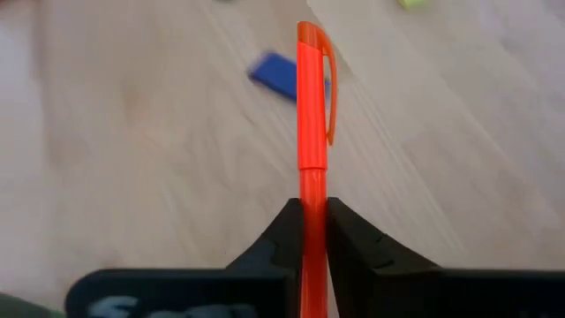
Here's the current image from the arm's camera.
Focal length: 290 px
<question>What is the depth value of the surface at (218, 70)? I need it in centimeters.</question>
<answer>about 18.4 cm</answer>
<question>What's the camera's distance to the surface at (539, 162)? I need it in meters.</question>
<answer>about 0.144 m</answer>
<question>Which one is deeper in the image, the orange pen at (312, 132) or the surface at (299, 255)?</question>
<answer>the orange pen at (312, 132)</answer>
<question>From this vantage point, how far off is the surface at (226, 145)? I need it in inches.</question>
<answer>about 6.3 in</answer>
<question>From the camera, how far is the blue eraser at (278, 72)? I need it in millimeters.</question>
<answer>about 173 mm</answer>
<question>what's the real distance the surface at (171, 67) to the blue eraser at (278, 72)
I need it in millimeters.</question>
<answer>about 73 mm</answer>
